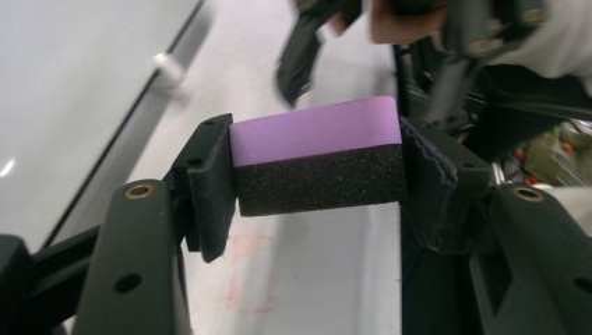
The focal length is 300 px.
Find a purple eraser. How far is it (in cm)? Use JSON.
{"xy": [353, 124], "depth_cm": 9.4}
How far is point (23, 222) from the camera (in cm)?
13.1
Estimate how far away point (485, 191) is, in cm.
7.4
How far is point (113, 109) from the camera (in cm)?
17.4
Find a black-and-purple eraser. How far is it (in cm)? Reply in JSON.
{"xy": [317, 157], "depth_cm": 9.4}
